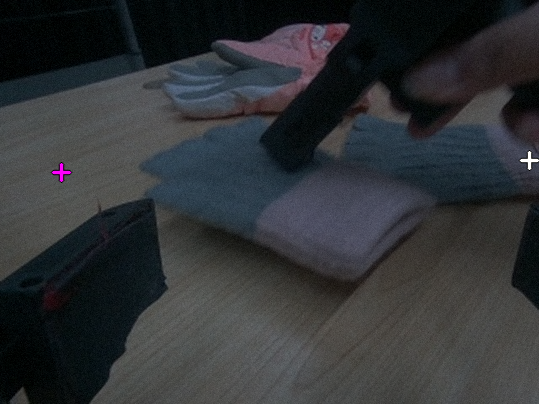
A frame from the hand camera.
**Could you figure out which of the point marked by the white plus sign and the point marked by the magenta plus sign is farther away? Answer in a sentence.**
The point marked by the magenta plus sign sits farther back.

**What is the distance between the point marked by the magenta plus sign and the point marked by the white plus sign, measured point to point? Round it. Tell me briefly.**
Looks like 33 centimeters.

